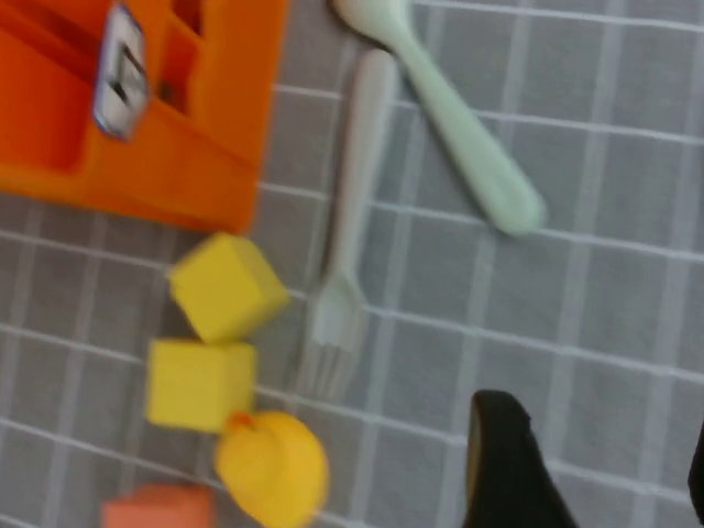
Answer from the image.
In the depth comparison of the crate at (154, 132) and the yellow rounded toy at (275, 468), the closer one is the crate.
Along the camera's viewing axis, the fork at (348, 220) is 32.3 cm out.
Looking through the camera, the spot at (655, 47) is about 29.4 cm away.
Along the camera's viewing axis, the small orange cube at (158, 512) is 30.9 cm out.
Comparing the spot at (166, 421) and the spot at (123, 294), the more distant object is the spot at (123, 294).
